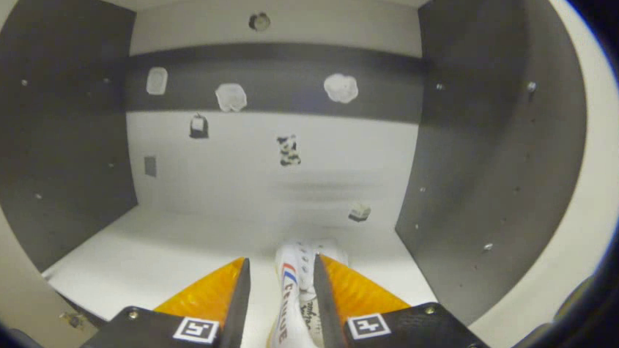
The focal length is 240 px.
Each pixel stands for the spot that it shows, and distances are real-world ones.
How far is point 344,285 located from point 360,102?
0.930 feet

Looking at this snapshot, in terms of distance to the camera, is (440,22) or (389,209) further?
(389,209)

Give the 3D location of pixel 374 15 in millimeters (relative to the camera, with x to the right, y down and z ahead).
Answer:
(109, -267, 273)

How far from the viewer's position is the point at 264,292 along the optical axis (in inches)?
9.62

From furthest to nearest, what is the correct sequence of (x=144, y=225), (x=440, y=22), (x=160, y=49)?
(x=144, y=225)
(x=160, y=49)
(x=440, y=22)

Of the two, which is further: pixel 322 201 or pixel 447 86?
pixel 322 201

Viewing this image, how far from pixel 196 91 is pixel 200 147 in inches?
4.03

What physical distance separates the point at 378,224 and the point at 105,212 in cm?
47.6

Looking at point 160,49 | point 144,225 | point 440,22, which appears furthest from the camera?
point 144,225

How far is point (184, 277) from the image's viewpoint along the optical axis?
0.239 meters

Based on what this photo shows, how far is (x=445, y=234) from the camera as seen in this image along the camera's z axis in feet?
0.818

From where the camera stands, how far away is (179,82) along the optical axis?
30.1 cm

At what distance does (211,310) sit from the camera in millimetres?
81

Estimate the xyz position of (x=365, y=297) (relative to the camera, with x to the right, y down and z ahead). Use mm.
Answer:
(29, 67, 98)

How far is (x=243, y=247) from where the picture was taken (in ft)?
1.058

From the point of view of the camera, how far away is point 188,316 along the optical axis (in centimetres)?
7.3

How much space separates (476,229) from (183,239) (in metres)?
0.386

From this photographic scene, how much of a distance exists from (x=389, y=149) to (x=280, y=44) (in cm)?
24.1

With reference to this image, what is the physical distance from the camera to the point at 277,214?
388 mm

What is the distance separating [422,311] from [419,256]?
0.881 ft

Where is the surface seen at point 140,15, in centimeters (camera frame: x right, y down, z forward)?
(-28.7, -31.7, 24.2)

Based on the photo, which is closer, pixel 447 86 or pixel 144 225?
pixel 447 86

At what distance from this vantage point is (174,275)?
0.239 meters
